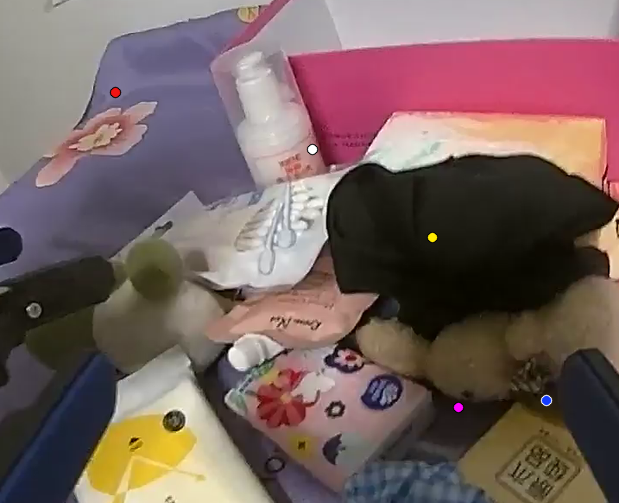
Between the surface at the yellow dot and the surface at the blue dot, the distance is 7.9 centimeters.
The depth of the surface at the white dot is 31.2 centimeters.
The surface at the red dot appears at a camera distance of 68.1 centimeters.
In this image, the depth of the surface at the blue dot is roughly 17.9 centimeters.
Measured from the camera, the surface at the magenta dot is 21.4 centimeters away.
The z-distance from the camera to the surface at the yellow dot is 16.6 centimeters.
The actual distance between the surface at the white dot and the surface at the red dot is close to 48.5 centimeters.
